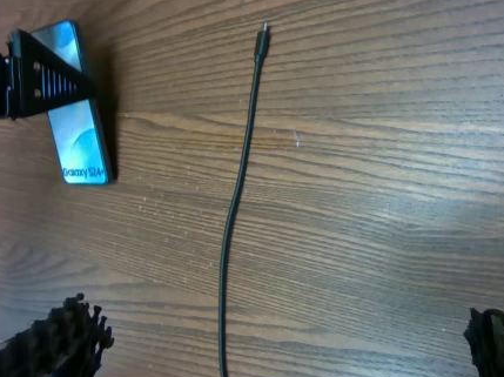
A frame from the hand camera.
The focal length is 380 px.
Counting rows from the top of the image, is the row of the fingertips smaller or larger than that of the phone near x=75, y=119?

larger

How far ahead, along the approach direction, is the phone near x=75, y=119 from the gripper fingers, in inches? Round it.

11 in

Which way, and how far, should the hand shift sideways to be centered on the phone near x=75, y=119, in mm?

212 mm left

